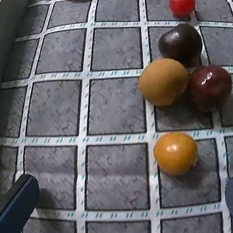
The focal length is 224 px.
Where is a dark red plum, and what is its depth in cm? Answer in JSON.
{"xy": [211, 87], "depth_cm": 11.3}
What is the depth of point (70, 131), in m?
0.128
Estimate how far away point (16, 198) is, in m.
0.085
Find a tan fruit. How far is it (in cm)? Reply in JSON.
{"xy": [162, 80], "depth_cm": 11.4}
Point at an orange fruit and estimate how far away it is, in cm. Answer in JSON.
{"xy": [175, 153], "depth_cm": 10.4}
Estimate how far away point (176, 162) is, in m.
0.104
